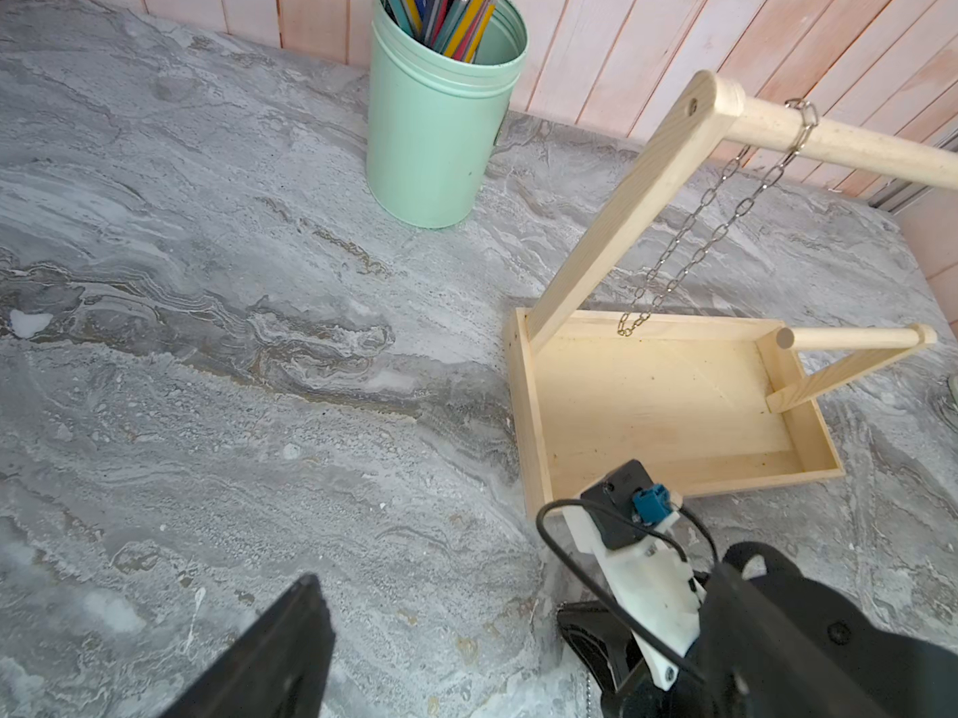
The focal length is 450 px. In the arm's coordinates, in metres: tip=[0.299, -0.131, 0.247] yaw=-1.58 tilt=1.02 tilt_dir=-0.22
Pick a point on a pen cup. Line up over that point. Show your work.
Pen cup: at (438, 99)
Spot straight below the gripper: (395, 599)
Gap right in the picture ≈ -0.021 m (as if seen from straight overhead; perspective puts the point's pixel right of the landing spot)
Gap up in the picture ≈ 0.277 m
Picture right, in the arm's axes = (cos(yaw), sin(yaw)) = (cos(-1.58), sin(-1.58)) = (-0.009, -1.000)
Picture up, in the arm's axes = (-sin(yaw), cos(yaw)) = (1.000, -0.009)
Move = gap right × picture right + gap up × picture up = -0.021 × (-0.009, -1.000) + 0.277 × (1.000, -0.009) = (0.277, 0.019) m
New position = tip + move = (0.299, -0.131) + (0.277, 0.019) = (0.576, -0.112) m
Distance to move = √(0.277² + 0.019²) = 0.278 m
Lined up before the move (within 0.02 m)? 0.278 ≥ 0.02, so no
